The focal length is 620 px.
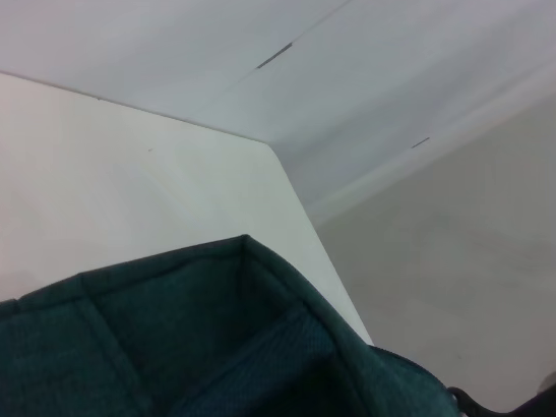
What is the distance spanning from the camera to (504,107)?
48.71 inches

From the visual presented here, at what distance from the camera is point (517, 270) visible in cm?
135.1

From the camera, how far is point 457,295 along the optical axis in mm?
1397

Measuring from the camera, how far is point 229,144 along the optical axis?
74.6cm

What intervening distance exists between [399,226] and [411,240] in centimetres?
4.1

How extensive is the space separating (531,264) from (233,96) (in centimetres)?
93.4

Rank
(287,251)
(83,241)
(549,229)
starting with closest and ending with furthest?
(83,241), (287,251), (549,229)

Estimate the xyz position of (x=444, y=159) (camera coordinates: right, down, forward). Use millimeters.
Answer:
(372, -110, 1399)

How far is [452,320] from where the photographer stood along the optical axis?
1401mm

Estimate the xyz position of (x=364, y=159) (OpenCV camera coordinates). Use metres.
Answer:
(0.158, -0.090, 1.136)

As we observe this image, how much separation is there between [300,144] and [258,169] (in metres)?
0.14

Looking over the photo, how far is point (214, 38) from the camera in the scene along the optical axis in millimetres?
526

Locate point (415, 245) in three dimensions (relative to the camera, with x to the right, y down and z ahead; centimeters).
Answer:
(31.4, 8.5, 142.9)

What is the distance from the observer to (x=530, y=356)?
1.34 m

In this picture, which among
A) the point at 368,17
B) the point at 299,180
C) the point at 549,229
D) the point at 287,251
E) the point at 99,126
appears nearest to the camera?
the point at 99,126

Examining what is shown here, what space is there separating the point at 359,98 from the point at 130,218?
42.9 cm

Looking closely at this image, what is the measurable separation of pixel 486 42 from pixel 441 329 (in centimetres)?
76.7

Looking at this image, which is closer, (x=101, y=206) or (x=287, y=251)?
(x=101, y=206)

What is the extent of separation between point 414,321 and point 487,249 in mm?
232

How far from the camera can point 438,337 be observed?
1.41 meters

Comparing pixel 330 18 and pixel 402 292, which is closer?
pixel 330 18

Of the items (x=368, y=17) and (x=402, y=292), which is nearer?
(x=368, y=17)

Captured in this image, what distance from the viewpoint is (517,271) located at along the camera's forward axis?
4.433 feet
